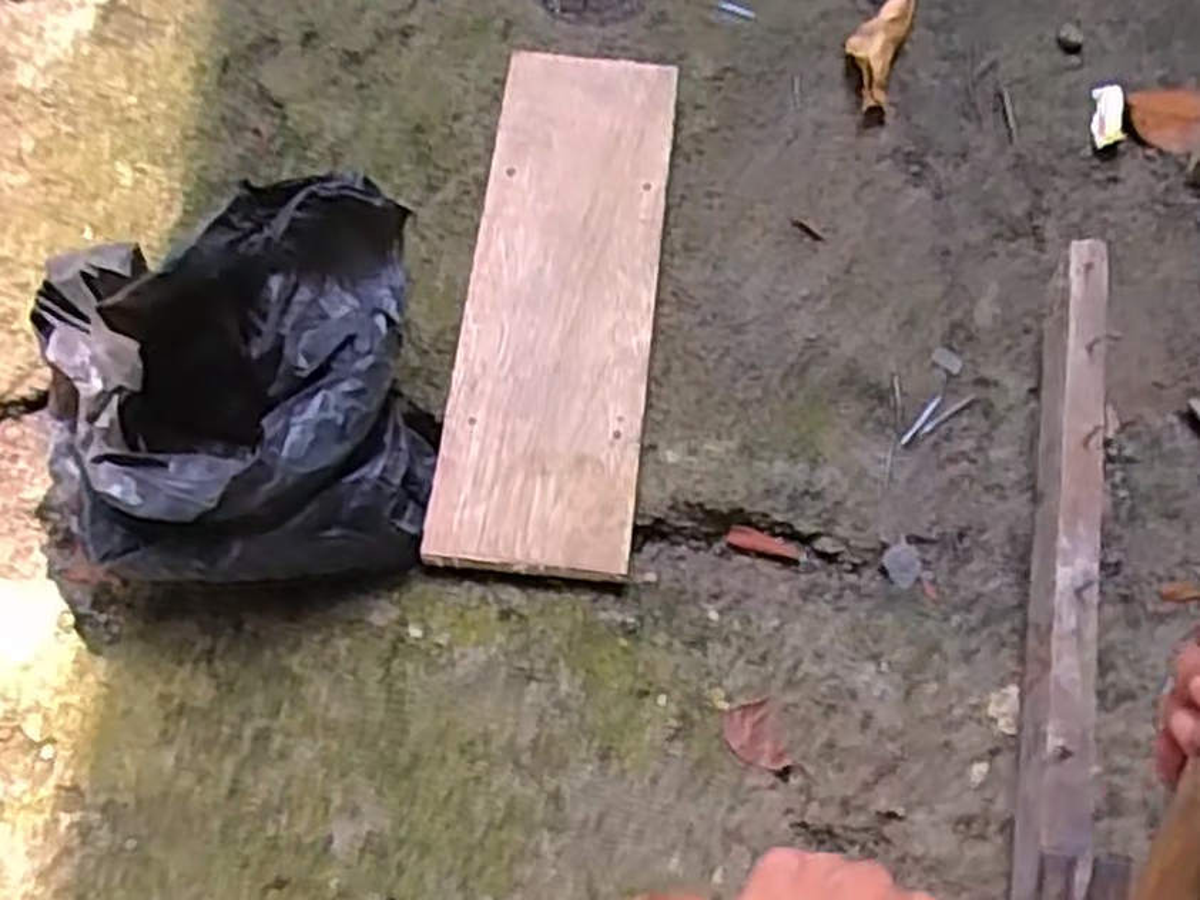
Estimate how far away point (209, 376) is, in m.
0.520
